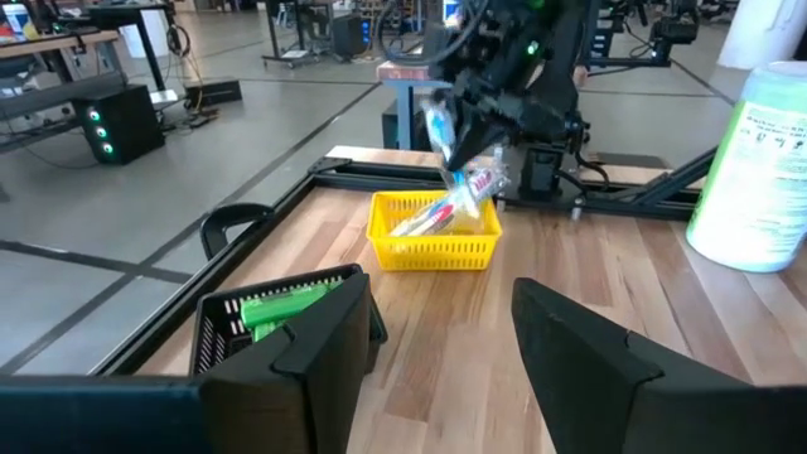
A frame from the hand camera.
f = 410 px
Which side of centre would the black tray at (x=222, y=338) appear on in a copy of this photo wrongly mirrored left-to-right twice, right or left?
Left.
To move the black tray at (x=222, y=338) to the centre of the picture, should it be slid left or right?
Right.
